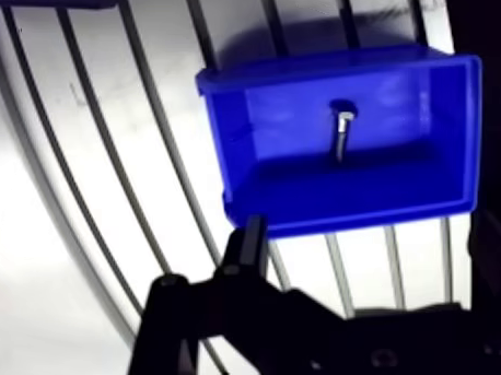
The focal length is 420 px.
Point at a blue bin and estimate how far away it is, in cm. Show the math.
Pixel: (405, 177)
Endpoints: (218, 155), (479, 124)
Size in pixels = √((479 - 218)² + (155 - 124)²) = 263 px
Actual size ≈ 17.0 cm
Distance from the camera = focal length · actual size / size in pixels = 420 · 17.0 / 263 = 27.1 cm
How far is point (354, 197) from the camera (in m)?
0.280
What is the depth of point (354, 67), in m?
0.226
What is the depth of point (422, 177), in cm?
28.9
